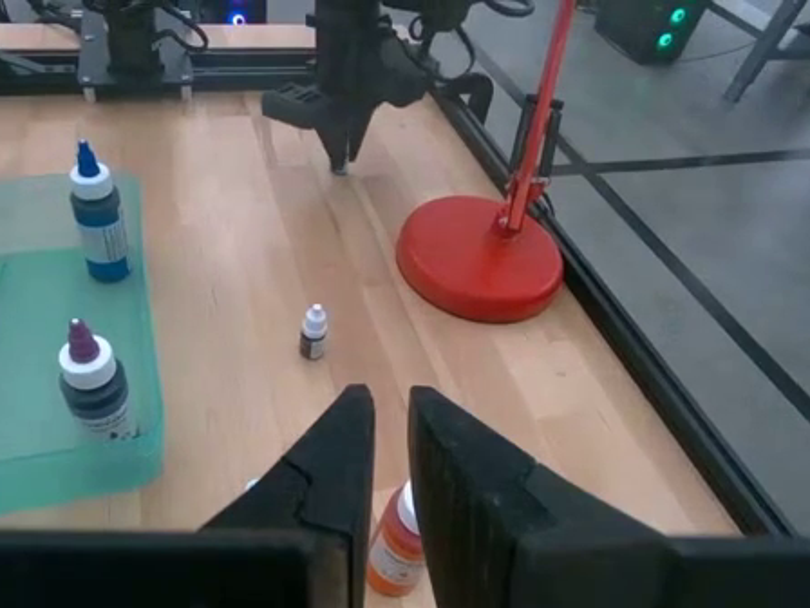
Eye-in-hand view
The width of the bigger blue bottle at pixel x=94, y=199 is 33 millimetres.
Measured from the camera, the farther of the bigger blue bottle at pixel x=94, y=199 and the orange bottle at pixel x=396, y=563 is the bigger blue bottle.
